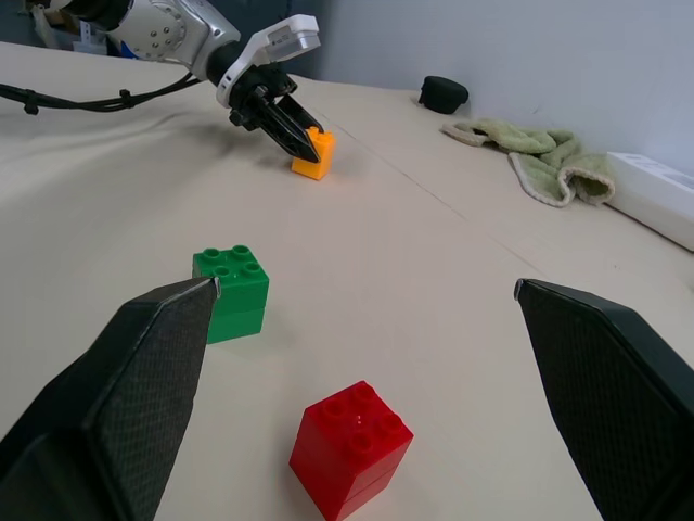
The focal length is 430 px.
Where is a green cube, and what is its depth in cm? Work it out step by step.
Location: (244, 282)
Endpoints: (225, 250), (243, 335)
Span in pixels = sqrt((243 - 225)^2 + (335 - 250)^2) = 87 px
Physical span: about 4.6 cm
Distance from the camera = focal length * physical span / span in pixels = 430 * 4.6 / 87 = 22.7 cm
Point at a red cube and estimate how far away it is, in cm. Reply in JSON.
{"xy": [352, 442], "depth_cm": 14.7}
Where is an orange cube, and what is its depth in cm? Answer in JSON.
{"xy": [323, 141], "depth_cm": 40.9}
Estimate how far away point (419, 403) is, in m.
0.215
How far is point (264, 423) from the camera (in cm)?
18.9
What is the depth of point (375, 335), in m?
0.252
